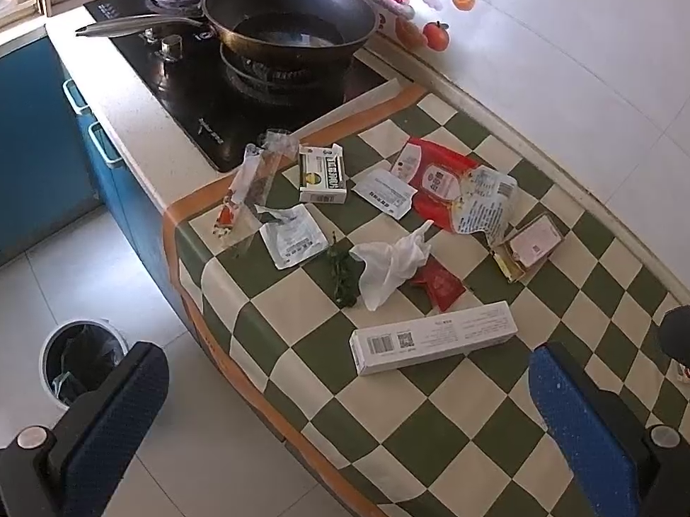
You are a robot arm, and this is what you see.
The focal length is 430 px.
Q1. Suppose a robot must pull the small bin at <83, 363>, not push it, so it lines up with the image centre. Which side of the small bin at <83, 363> should the gripper hold, left or right?
1. left
2. right
A1. 2

Q2. To slide the small bin at <83, 363> toward the centre of the photo, which side of it should I push, right or left?
1. right
2. left
A2. 2

Q3. With image rows numbered from the top starting at zero, is the row number of the wok larger than that of the small red packet at <441, 285>?
1. yes
2. no
A3. 2

Q4. If the red wrapper is dragged toward the wok, which side of the red wrapper leads, left or right?
1. left
2. right
A4. 1

